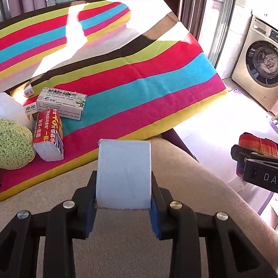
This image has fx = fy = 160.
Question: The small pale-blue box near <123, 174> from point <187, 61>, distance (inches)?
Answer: That's roughly 13.8 inches.

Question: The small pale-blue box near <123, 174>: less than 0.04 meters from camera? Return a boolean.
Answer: false

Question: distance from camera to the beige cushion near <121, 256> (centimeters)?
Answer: The camera is 11.3 centimeters from the beige cushion near <121, 256>.

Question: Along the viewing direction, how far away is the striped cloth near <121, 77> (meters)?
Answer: It's about 0.299 meters away.

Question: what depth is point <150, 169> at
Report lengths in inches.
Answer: It's about 3.9 inches away.

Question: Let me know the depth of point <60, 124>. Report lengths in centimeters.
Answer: Looks like 19.3 centimeters.

